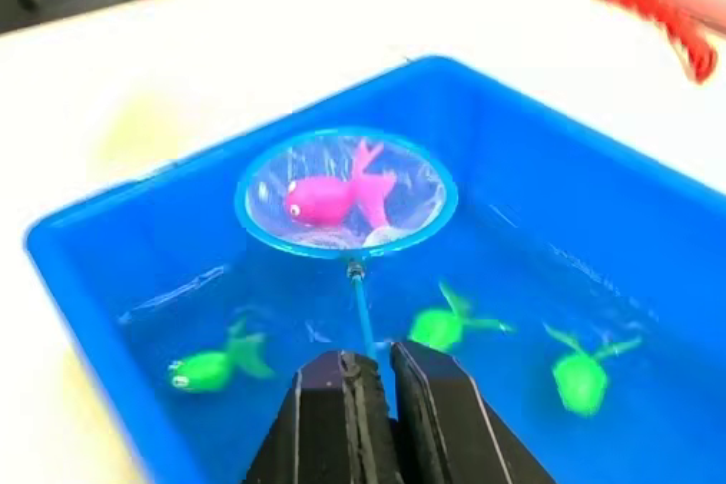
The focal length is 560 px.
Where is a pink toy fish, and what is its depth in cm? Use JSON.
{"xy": [320, 201], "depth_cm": 19.7}
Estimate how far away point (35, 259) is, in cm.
19.8
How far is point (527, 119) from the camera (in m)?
0.234
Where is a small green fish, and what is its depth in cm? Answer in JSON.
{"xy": [582, 380], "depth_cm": 20.7}
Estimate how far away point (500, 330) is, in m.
0.231
